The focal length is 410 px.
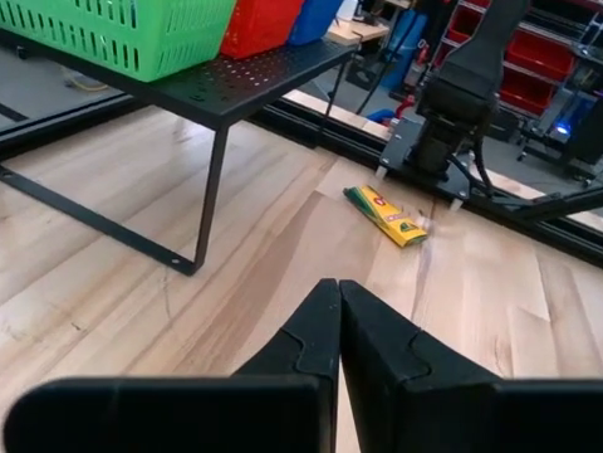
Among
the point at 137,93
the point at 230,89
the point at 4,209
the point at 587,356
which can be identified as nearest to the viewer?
the point at 137,93

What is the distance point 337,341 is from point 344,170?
0.477 meters

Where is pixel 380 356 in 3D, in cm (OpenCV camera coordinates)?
(1.3, 2.1, 6.6)

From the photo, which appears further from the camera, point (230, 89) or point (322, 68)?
point (322, 68)

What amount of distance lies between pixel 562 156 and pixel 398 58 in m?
1.607

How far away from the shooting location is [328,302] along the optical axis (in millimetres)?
88

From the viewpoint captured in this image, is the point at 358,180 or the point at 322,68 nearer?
the point at 322,68

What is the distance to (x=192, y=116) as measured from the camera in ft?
0.809

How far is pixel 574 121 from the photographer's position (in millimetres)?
3358

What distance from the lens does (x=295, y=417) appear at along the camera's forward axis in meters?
0.035

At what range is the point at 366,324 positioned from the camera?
77 millimetres

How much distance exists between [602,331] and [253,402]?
497 mm

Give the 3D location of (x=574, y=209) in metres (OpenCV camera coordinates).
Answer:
(0.339, -0.021, 0.500)

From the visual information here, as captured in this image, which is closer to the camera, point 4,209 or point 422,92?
point 4,209

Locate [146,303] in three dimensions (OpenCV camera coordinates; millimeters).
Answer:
(-110, 55, 287)

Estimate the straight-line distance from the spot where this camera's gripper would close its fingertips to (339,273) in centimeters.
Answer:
26.3

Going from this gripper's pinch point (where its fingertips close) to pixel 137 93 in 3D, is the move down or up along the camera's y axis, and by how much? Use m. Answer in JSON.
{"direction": "up", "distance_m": 0.102}

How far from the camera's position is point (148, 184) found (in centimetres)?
39.8

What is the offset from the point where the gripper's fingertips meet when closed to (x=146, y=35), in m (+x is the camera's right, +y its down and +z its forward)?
(-0.095, -0.124, 0.112)

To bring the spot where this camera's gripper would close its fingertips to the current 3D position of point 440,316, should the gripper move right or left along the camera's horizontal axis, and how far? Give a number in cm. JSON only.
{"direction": "right", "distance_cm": 11.3}

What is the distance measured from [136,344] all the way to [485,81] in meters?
0.446

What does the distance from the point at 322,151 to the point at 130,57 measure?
35.5cm

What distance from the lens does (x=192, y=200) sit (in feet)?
1.303

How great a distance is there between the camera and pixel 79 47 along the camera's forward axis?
0.787 ft

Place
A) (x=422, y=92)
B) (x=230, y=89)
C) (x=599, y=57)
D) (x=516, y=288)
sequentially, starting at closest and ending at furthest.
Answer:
(x=230, y=89), (x=516, y=288), (x=422, y=92), (x=599, y=57)

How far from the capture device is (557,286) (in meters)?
0.456

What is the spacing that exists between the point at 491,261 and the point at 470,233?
49 mm
